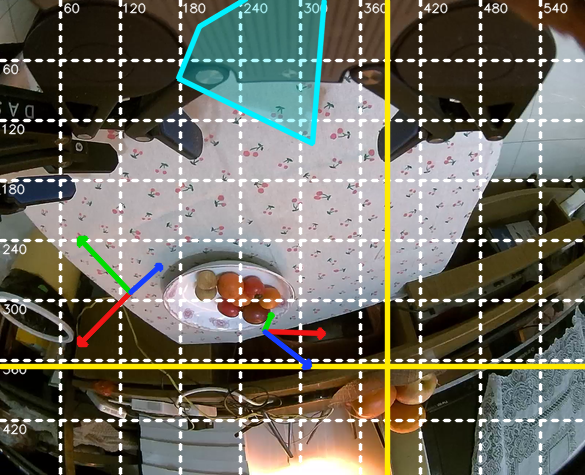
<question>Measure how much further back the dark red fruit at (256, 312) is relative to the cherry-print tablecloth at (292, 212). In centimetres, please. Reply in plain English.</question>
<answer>The range offset of the dark red fruit at (256, 312) beyond the cherry-print tablecloth at (292, 212) is 7.3 cm.</answer>
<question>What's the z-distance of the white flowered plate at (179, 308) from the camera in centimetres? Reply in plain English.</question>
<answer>In camera coordinates, the white flowered plate at (179, 308) has a depth of 35.8 cm.</answer>
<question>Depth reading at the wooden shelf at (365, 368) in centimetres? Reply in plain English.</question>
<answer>In camera coordinates, the wooden shelf at (365, 368) has a depth of 41.2 cm.</answer>
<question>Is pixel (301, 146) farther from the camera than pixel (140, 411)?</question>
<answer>no</answer>
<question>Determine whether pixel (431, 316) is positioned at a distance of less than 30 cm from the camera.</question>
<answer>no</answer>
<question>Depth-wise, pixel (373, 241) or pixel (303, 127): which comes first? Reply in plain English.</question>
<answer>Of the two, pixel (373, 241) and pixel (303, 127), the one nearest the camera is pixel (303, 127).</answer>
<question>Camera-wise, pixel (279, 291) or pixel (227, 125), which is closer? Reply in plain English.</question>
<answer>Between pixel (279, 291) and pixel (227, 125), the lens is nearest to pixel (227, 125).</answer>
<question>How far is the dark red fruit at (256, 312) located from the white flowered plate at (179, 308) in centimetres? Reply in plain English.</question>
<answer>The straight-line distance between the dark red fruit at (256, 312) and the white flowered plate at (179, 308) is 11.3 cm.</answer>
